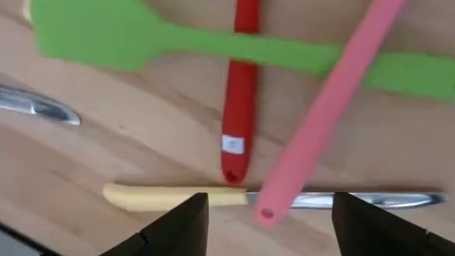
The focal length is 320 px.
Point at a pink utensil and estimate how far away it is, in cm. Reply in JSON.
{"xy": [346, 70], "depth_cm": 13.3}
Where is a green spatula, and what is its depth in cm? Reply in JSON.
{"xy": [119, 35], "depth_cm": 15.4}
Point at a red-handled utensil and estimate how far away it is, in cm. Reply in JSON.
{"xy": [242, 70], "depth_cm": 15.8}
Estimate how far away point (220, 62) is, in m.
0.169
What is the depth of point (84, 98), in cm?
21.0
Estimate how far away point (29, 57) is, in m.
0.207
